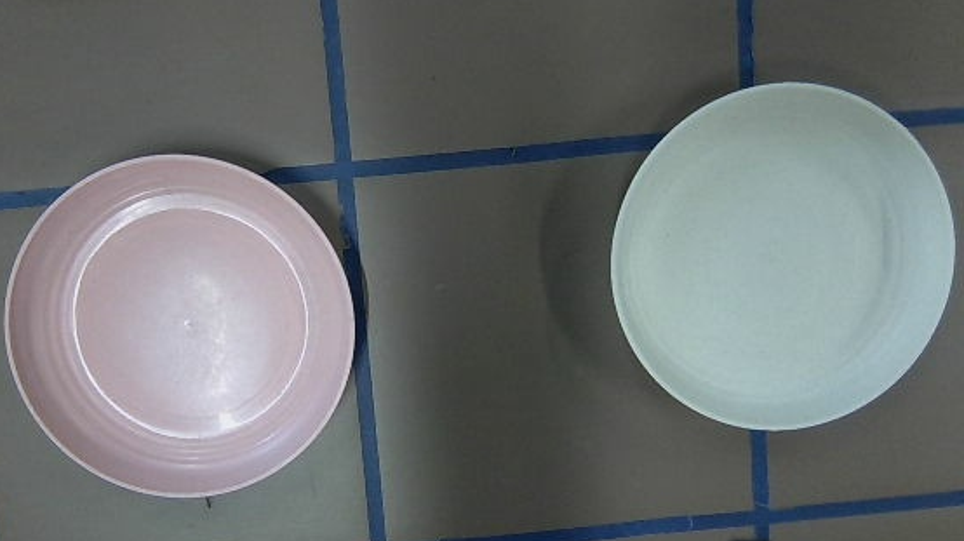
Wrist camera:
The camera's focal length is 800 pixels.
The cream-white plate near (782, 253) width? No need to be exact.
20 centimeters
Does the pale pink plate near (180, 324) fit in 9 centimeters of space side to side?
no
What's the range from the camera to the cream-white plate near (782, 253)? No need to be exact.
49 centimeters
